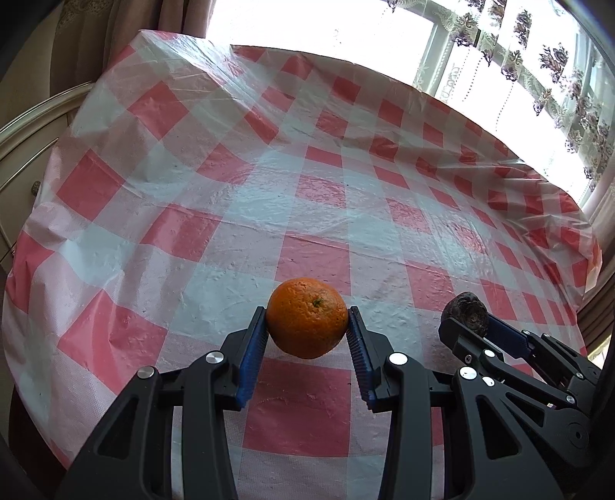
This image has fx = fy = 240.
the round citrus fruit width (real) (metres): 0.039
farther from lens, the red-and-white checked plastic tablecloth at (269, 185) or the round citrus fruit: red-and-white checked plastic tablecloth
